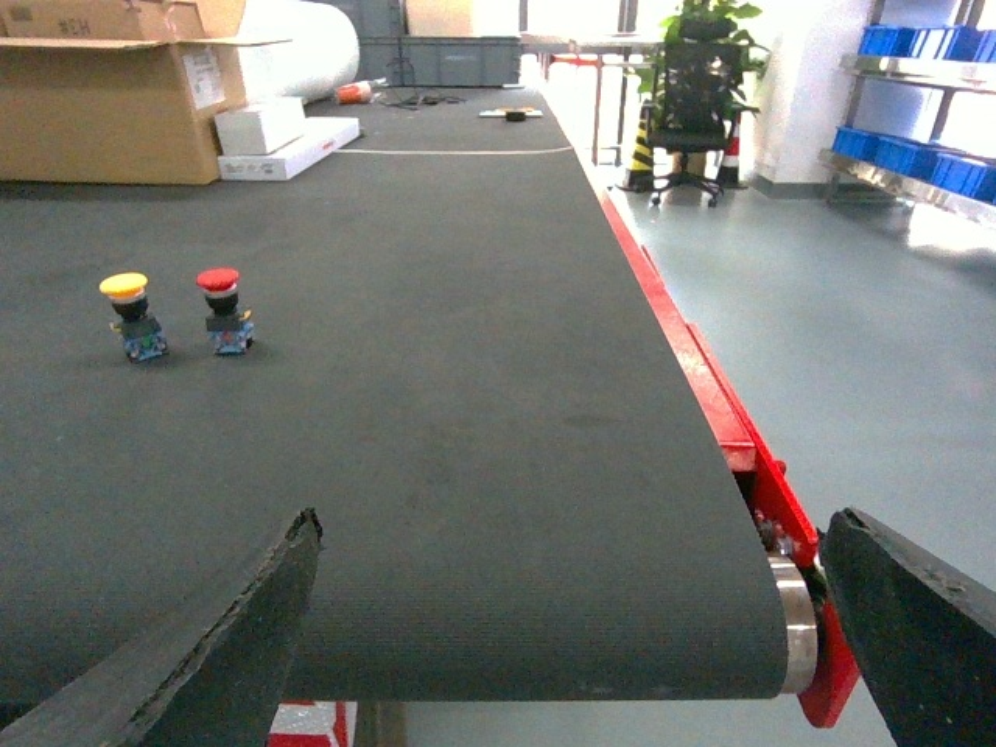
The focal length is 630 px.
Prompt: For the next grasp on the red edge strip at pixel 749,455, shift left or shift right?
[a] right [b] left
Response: a

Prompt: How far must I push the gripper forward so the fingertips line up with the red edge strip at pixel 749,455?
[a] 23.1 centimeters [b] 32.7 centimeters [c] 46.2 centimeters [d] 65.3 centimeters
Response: b

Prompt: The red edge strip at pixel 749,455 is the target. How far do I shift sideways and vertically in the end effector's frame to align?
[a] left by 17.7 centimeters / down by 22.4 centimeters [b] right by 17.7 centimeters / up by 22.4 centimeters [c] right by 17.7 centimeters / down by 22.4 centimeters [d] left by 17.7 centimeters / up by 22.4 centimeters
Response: c

